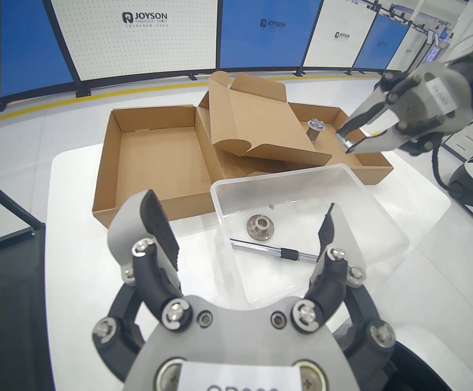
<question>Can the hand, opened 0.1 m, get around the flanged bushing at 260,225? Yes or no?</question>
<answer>yes</answer>
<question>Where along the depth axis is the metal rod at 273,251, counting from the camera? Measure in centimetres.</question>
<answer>roughly 33.5 cm</answer>
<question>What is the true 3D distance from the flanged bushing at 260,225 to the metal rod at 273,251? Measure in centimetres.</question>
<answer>roughly 5.6 cm</answer>
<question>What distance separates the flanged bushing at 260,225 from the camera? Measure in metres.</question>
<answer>roughly 0.362 m</answer>
